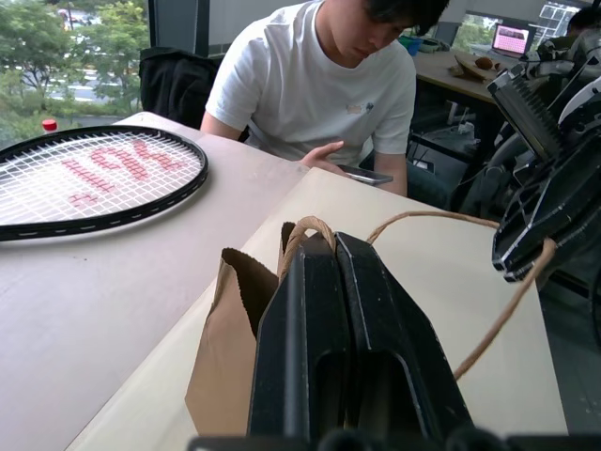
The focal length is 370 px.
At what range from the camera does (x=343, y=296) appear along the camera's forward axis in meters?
0.069

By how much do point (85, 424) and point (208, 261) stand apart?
203 mm

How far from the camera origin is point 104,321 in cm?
34.9

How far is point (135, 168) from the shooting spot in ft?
1.807

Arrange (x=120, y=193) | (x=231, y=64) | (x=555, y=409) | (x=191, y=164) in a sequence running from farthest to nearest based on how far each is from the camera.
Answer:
(x=231, y=64) > (x=191, y=164) > (x=120, y=193) > (x=555, y=409)

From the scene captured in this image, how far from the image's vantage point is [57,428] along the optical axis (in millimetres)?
269

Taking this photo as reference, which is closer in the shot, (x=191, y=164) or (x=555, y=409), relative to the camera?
(x=555, y=409)

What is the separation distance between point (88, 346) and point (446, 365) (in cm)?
35.0

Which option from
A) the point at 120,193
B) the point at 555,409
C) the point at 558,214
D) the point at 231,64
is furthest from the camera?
the point at 231,64

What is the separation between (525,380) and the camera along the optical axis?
1.175ft

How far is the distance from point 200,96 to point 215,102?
0.228 feet

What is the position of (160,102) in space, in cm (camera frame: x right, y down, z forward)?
(-32.5, -28.7, 84.9)

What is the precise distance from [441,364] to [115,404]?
30.8 centimetres

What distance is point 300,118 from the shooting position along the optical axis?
0.883 m

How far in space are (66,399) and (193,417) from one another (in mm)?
129

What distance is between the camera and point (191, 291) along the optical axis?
397 millimetres

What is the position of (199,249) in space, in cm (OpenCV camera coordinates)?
(-12.3, 2.8, 45.2)

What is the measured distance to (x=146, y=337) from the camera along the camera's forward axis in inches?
13.52

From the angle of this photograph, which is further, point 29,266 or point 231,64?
point 231,64

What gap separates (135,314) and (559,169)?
0.361 metres

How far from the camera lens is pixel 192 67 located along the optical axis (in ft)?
2.935

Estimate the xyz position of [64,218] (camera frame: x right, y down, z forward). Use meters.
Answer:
(-0.279, -0.010, 0.431)

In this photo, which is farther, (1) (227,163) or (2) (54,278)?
(1) (227,163)
